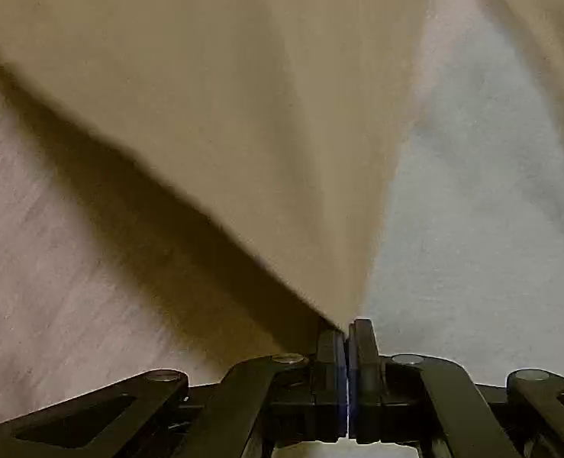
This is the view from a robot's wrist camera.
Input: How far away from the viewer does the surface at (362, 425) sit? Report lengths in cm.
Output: around 9.4 cm
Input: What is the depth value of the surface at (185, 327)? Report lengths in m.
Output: around 0.188 m
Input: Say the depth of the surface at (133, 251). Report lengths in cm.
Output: around 19.2 cm
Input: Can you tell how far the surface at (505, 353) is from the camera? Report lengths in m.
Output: around 0.218 m
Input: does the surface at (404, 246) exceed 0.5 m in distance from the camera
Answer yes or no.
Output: no
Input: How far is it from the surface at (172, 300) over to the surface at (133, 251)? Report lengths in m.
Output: around 0.022 m
